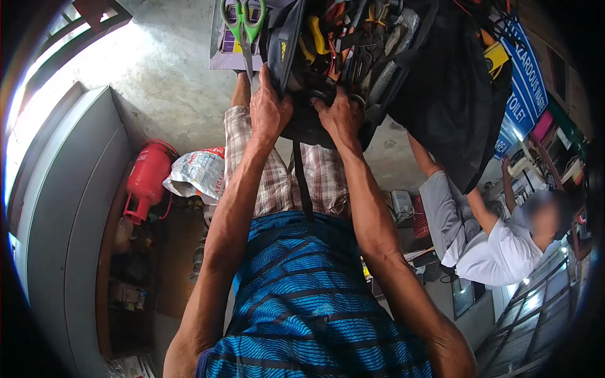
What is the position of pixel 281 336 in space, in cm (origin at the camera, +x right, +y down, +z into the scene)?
(-2.2, 15.0, 15.1)

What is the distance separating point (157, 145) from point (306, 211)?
128.2 centimetres

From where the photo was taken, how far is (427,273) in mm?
2052

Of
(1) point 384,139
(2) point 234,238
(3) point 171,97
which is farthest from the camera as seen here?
(1) point 384,139

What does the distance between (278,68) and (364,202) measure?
11.85 inches

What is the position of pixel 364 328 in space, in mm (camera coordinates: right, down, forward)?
(64, 149, 157)

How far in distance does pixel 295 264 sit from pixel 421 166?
0.989m

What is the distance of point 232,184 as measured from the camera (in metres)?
0.319

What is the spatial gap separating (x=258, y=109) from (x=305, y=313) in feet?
1.061

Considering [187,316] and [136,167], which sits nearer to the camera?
[187,316]

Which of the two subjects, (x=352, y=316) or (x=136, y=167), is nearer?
(x=352, y=316)

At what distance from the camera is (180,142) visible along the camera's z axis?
1.132 metres

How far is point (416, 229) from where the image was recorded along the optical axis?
6.957 ft

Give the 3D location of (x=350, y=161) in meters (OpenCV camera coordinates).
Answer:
(0.084, -0.046, 0.337)

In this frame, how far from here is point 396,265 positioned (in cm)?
28.5

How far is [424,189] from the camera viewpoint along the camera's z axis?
3.044 feet

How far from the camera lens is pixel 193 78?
80.0cm

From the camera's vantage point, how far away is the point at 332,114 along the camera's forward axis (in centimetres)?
34.2

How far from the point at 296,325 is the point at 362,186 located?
0.246 meters

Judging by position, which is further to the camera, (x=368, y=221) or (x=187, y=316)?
(x=368, y=221)

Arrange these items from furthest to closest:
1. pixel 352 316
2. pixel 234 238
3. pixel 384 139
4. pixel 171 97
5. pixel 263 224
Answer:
pixel 384 139 > pixel 171 97 > pixel 263 224 > pixel 234 238 > pixel 352 316

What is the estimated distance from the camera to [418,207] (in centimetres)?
210.8

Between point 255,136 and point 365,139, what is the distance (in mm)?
223
